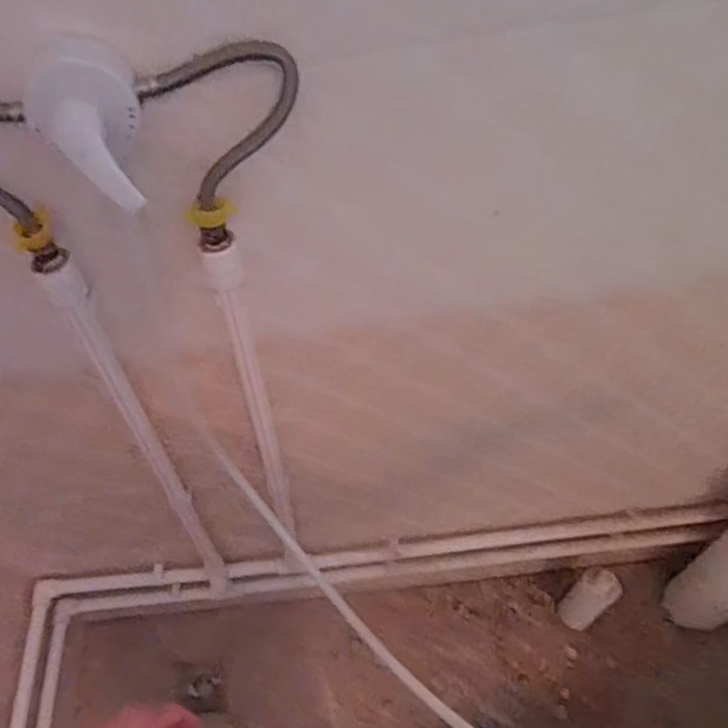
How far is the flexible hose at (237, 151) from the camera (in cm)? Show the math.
Edges: (276, 43), (199, 209)
Actual span: about 13.8 cm
Span in the image = sqrt((276 - 199)^2 + (209 - 43)^2) = 183 px
Focal length: about 600 px
Depth = focal length * actual span / span in the image = 600 * 13.8 / 183 = 45.2 cm
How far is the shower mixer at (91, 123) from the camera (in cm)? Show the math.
Edges: (24, 92), (146, 202)
Actual span: about 10.9 cm
Span in the image = sqrt((146 - 24)^2 + (202 - 92)^2) = 164 px
Depth = focal length * actual span / span in the image = 600 * 10.9 / 164 = 39.9 cm
